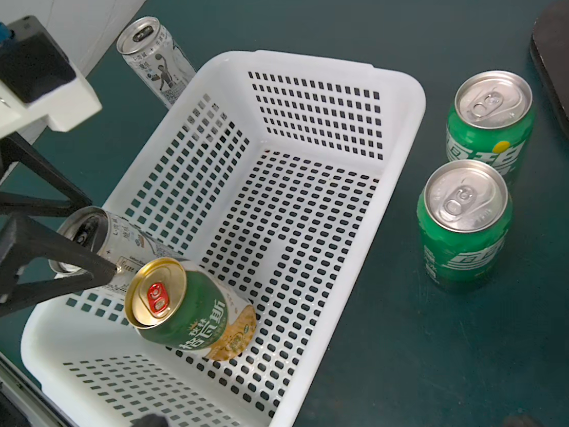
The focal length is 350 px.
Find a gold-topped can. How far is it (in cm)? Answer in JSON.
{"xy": [183, 310], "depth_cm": 26.4}
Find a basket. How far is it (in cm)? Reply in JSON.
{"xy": [258, 182], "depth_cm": 44.5}
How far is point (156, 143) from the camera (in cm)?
36.5
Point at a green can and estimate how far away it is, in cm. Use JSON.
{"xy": [463, 203], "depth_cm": 24.6}
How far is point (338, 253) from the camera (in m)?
0.38
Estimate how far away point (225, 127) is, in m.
0.41
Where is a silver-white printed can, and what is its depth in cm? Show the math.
Location: (149, 49)
Edge pixels: (139, 75), (174, 43)
Apparent span = √((174 − 139)² + (75 − 43)²) = 47 px
Real span ≈ 5.5 cm
Depth = focal length × real span / apparent span = 350 × 5.5 / 47 = 41.0 cm
